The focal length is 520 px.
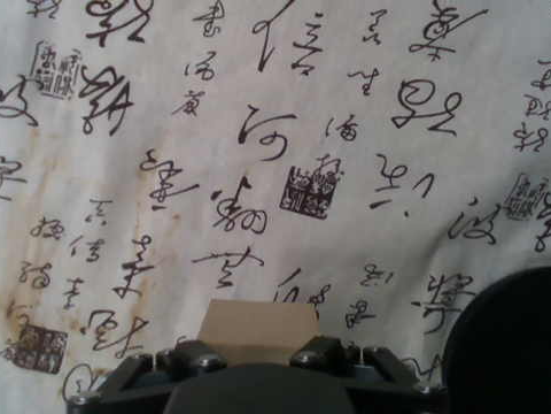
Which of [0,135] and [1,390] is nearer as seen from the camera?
[0,135]

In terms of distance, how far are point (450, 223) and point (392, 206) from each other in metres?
0.04

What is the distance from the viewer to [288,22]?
0.32 m

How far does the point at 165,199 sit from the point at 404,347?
0.19m

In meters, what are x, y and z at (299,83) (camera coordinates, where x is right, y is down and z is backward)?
(0.015, -0.077, -0.324)

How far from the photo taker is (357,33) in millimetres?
319

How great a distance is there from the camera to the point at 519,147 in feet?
1.08

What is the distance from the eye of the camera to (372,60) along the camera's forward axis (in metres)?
0.32

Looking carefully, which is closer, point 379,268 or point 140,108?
point 140,108

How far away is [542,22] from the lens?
31.5cm

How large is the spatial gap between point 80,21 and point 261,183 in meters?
0.15

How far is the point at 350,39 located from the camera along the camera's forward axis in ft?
1.05

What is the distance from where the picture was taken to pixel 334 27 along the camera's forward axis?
317 millimetres

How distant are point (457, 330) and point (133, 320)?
21.0cm

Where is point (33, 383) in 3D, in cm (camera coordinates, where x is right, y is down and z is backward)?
(-15.9, 11.6, -34.1)

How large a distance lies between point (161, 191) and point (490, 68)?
0.719 ft

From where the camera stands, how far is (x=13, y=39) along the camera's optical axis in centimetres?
31.0

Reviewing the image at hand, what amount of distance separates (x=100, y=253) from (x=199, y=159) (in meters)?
0.09

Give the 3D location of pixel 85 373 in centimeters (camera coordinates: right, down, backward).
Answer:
(-12.5, 10.9, -34.2)

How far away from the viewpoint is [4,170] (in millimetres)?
323
